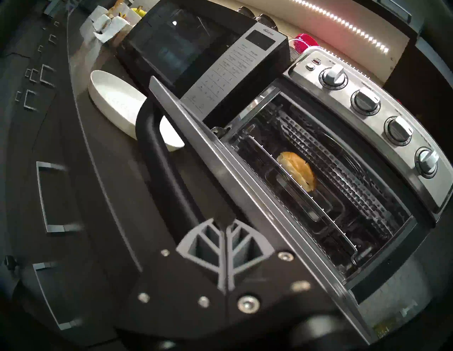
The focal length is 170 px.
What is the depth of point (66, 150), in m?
0.16
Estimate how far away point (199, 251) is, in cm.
8.9
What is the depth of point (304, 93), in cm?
30.1
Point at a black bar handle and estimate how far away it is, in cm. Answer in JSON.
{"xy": [156, 157], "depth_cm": 16.7}
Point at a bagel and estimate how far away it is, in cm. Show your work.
Position in the image: (298, 170)
Edges: (283, 152), (316, 187)
Apparent size = sqrt((316 - 283)^2 + (187 - 152)^2) = 48 px
Actual size ≈ 9.7 cm
Distance from the camera = focal length * actual size / apparent size = 170 * 9.7 / 48 = 34.4 cm
